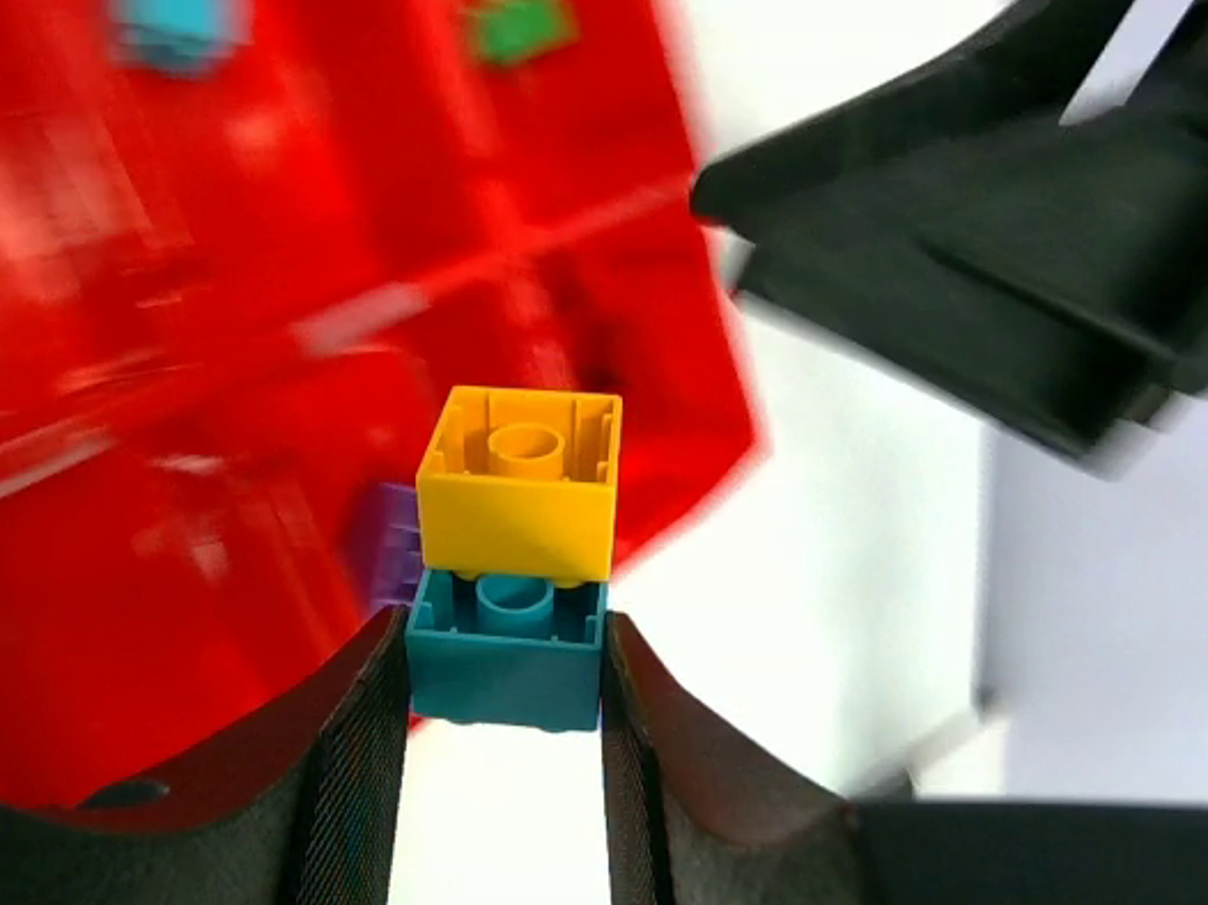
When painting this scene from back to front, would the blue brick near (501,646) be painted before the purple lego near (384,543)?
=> No.
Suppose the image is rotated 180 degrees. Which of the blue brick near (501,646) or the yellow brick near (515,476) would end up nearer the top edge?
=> The blue brick.
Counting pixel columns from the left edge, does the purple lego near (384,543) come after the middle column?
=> No.
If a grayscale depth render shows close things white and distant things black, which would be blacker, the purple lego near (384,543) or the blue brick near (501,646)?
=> The purple lego.
